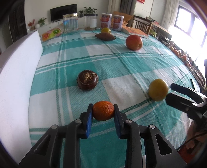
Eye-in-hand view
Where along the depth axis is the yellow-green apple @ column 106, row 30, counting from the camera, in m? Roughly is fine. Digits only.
0.31
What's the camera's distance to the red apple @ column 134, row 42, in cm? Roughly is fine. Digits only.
24
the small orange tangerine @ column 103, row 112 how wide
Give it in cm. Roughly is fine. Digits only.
3
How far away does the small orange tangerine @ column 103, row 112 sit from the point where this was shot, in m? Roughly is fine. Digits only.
0.10
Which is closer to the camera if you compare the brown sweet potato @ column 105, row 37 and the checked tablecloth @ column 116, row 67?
checked tablecloth
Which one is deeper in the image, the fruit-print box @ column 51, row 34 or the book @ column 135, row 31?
book
